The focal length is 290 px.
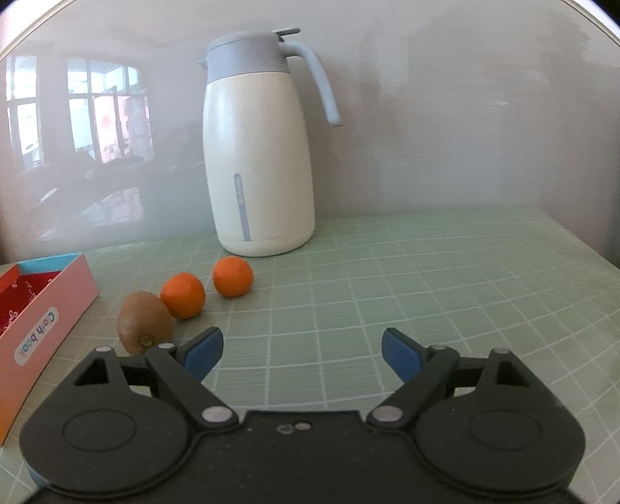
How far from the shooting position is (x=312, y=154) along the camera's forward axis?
0.412 metres

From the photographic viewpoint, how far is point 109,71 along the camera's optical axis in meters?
0.327

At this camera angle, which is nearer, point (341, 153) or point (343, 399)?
point (343, 399)

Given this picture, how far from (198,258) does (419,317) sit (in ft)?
0.898

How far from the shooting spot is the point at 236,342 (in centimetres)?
22.1

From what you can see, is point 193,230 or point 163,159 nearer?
point 163,159

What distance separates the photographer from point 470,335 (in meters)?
0.197

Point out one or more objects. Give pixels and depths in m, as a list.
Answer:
- white thermos jug [260, 155]: 0.291 m
- kiwi [145, 322]: 0.189 m

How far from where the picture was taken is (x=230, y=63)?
25.3 cm

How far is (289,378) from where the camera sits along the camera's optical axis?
0.608 ft

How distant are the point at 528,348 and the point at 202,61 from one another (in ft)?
1.490

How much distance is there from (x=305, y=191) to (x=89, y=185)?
1.364ft

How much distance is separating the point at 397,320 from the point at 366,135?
11.66 inches

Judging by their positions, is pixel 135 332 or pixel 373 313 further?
pixel 373 313

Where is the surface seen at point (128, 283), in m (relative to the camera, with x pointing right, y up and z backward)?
(-0.221, -0.024, -0.319)

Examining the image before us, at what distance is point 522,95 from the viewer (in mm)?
347

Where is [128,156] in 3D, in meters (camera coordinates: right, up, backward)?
(-0.296, 0.183, -0.402)

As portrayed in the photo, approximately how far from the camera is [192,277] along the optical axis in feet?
0.808
